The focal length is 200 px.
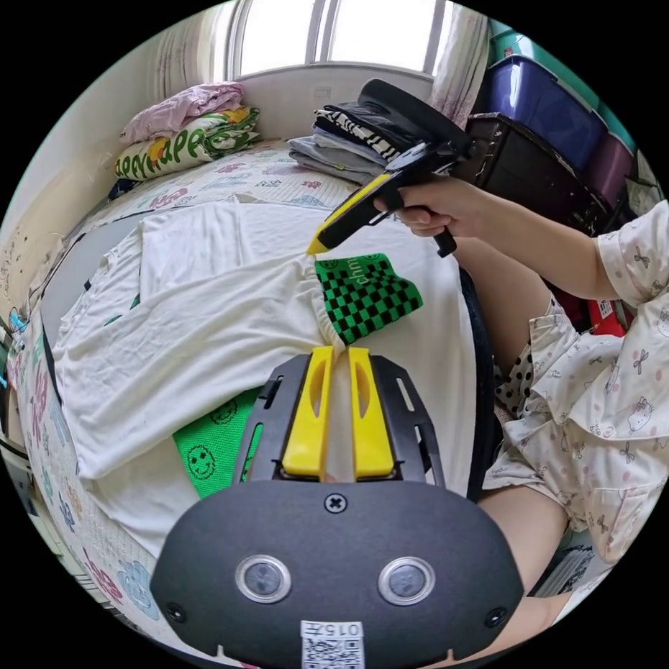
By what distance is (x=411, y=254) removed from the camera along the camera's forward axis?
362mm

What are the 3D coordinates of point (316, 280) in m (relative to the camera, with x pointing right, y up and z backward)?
(-0.024, 0.073, -0.268)

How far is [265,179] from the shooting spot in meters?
0.616

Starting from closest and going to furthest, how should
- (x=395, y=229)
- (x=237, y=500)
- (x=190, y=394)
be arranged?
(x=237, y=500) → (x=190, y=394) → (x=395, y=229)

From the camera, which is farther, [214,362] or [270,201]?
[270,201]

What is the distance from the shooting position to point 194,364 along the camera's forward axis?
195 mm

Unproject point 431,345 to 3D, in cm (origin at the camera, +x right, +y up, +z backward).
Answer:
(13.9, -1.5, -26.9)

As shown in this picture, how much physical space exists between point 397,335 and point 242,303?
206 mm

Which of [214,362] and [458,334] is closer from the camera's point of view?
[214,362]

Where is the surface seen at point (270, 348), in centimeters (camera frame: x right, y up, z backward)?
(-7.1, -1.5, -21.9)

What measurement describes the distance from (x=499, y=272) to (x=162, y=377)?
733 millimetres

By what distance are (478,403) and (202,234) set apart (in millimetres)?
626

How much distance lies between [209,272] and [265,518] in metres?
0.364

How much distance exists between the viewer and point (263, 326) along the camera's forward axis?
230mm

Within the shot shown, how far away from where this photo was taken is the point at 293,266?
0.285m

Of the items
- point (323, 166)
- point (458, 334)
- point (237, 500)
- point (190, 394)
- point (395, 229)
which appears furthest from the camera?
point (323, 166)

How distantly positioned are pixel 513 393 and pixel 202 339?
73.7 cm

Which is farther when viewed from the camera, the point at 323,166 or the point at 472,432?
the point at 323,166

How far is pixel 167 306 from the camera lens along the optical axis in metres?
0.257

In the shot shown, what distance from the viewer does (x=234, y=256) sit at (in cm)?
32.3

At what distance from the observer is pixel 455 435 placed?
22.3 cm

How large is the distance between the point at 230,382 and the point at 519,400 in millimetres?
693

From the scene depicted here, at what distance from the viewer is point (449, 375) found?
259mm
